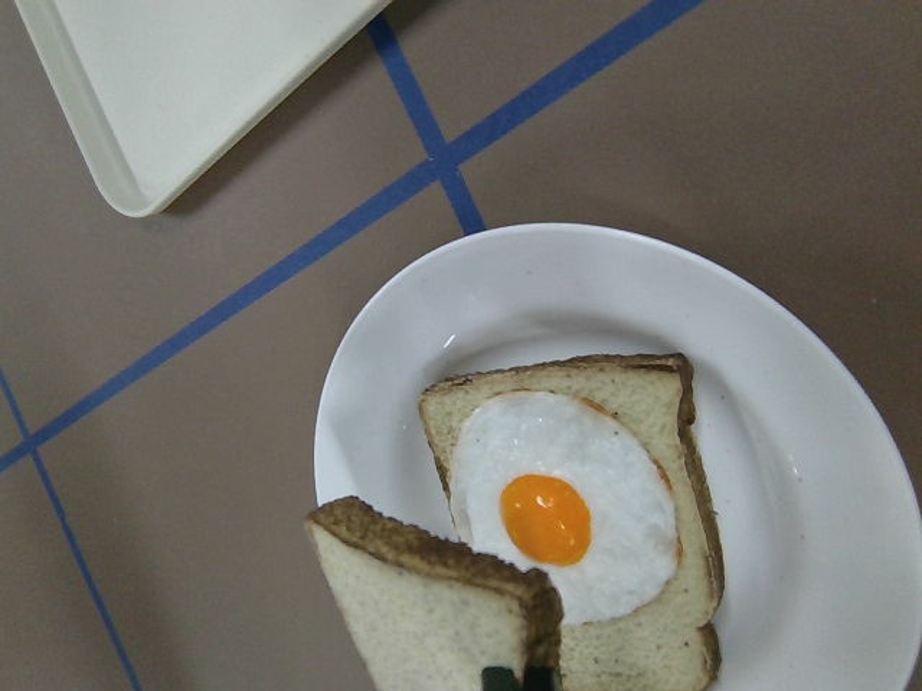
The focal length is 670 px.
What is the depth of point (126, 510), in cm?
43.8
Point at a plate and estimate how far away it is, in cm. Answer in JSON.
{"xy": [814, 500], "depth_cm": 20.8}
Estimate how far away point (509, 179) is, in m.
0.261
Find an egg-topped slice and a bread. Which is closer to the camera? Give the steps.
Egg-topped slice: pixel (558, 493), depth ≈ 24.4 cm
Bread: pixel (437, 612), depth ≈ 15.6 cm
Depths: 15.6 < 24.4
Answer: bread
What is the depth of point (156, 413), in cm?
40.2
